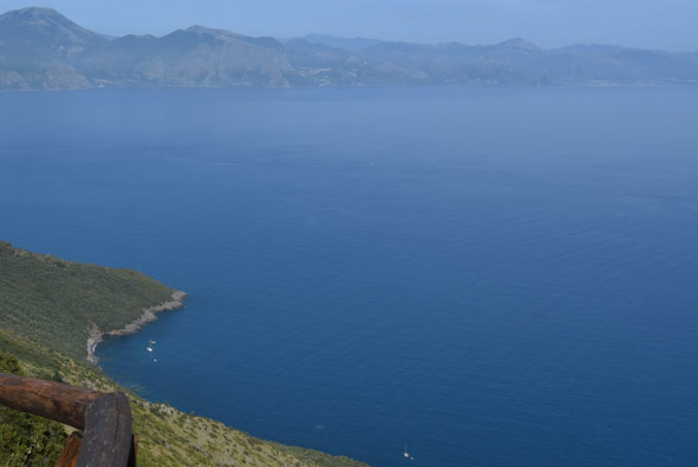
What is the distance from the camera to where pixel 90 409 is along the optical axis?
2.01 metres

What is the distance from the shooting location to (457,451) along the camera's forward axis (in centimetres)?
7454

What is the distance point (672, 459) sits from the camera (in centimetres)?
7555

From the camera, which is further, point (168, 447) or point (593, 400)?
point (593, 400)

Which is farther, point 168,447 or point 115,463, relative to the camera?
point 168,447

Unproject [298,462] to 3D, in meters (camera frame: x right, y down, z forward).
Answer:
(-4.32, 16.33, 55.56)

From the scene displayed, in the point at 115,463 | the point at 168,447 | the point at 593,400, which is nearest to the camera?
the point at 115,463

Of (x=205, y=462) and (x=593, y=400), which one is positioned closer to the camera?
(x=205, y=462)

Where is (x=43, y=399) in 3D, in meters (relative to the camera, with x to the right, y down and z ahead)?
(-0.94, 0.50, 2.14)

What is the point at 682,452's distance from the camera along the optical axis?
7667 cm

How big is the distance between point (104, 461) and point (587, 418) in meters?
84.2

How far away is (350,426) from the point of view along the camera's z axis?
76980 mm

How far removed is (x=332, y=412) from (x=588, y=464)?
24195mm

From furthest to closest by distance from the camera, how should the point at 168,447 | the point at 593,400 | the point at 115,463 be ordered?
the point at 593,400 → the point at 168,447 → the point at 115,463

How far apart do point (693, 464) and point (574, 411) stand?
10.7m

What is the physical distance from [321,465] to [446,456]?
17690 millimetres

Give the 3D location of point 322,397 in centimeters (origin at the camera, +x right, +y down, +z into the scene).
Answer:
(-370, 1738, 8246)

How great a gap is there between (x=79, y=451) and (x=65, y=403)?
255 millimetres

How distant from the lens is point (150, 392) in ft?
264

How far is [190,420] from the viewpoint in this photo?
2119 inches

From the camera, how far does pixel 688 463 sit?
2972 inches

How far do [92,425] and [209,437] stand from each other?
172ft

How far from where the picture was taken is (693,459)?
76.0m
